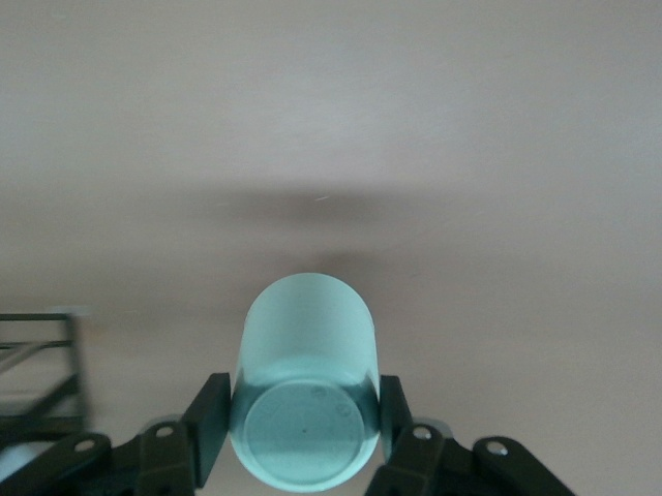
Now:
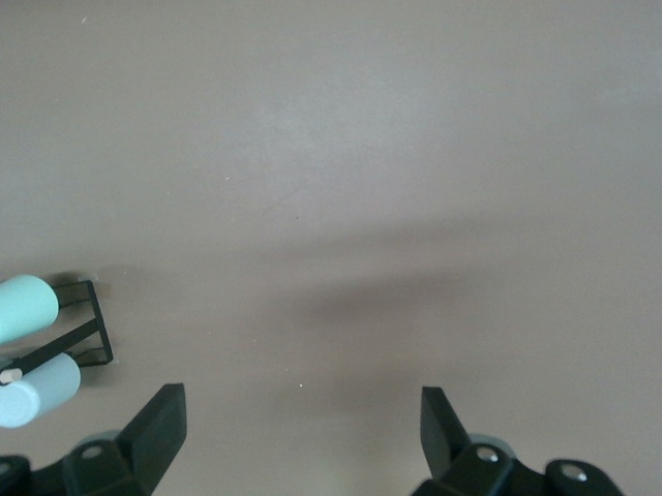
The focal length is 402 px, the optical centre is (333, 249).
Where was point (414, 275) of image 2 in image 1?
[559, 381]
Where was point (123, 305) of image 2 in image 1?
[118, 358]
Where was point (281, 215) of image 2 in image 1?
[395, 267]
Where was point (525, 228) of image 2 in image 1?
out of view
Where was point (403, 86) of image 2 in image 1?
[625, 109]
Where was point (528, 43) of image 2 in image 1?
out of view
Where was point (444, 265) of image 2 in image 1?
[604, 373]
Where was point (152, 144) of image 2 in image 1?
[213, 120]
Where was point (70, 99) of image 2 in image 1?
[84, 16]
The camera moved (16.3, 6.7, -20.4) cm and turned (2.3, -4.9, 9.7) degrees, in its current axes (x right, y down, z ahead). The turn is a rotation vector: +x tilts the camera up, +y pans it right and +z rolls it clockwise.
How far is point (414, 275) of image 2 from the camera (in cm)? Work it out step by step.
Match in image 1: (559, 381)
Lens distortion: small
Without the rotation = (559, 381) rotated by (-2.3, 4.9, -9.7) degrees = (632, 361)
Shift in x = 632 - 414 = 218 px
Pixels from centre = 632 - 333 = 299 px
Depth = (focal length * move right - pixels from centre * move ahead) / shift = (402 * 16.3 - 299 * (-20.4)) / 218 = (6552.6 - (-6099.6)) / 218 = 12652.2 / 218 = 58.0 cm
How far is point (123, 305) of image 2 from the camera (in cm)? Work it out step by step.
Match in image 1: (118, 358)
Lens distortion: small
Without the rotation = (118, 358) rotated by (-2.3, 4.9, -9.7) degrees = (180, 402)
Shift in y = 402 - 305 = 97 px
Pixels from centre = 402 - 249 = 153 px
Depth = (focal length * move down - pixels from centre * move ahead) / shift = (402 * 6.7 - 153 * (-20.4)) / 97 = (2693.4 - (-3121.2)) / 97 = 5814.6 / 97 = 59.9 cm
